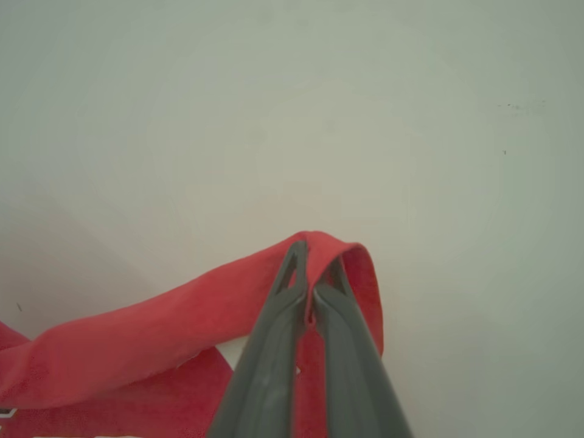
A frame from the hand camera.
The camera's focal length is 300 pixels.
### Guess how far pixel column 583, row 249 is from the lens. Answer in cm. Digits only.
18.7

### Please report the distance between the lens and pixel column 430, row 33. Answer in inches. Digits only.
8.3

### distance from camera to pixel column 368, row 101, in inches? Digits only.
9.1

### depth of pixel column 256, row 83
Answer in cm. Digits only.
26.4

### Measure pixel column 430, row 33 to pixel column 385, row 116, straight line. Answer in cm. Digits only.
6.2

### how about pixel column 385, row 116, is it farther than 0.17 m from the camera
Yes.

